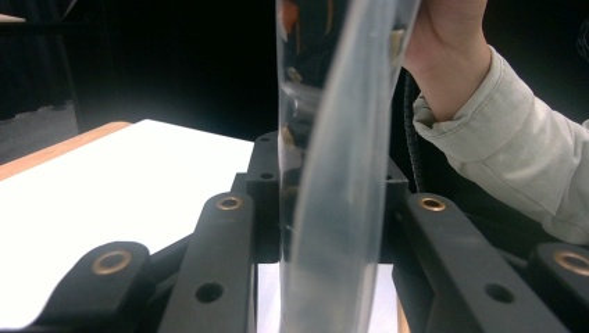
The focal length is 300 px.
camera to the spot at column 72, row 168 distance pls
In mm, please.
It's 436 millimetres away.

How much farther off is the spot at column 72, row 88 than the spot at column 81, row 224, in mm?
Something like 941 millimetres.

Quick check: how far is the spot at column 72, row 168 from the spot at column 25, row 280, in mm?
Roughly 210 millimetres.

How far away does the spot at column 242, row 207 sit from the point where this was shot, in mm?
78 millimetres or so.

